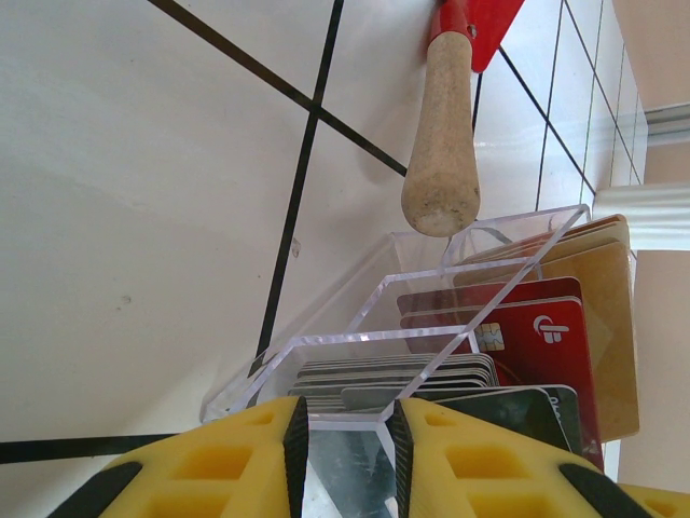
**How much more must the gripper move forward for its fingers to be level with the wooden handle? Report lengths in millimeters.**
44 millimeters

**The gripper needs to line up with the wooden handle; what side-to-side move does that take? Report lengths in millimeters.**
25 millimeters to the right

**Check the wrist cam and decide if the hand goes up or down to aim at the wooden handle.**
up

